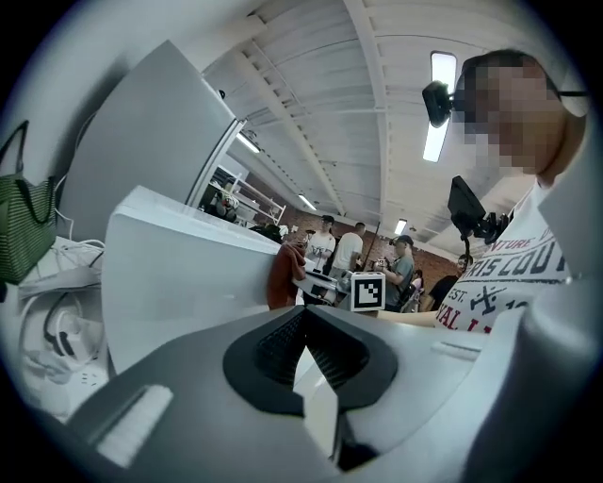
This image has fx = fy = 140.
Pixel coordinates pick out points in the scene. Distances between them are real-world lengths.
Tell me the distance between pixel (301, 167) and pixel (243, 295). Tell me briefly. 13.1 ft
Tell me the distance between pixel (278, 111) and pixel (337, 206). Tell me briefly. Around 11.0 ft, point to point.
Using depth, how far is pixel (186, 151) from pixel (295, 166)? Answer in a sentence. That's roughly 12.2 ft.
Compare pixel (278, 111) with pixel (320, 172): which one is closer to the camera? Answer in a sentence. It's pixel (278, 111).
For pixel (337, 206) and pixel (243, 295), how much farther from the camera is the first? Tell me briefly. 14.3 ft more distance.
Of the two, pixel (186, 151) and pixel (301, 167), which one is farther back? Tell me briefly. Probably pixel (301, 167).
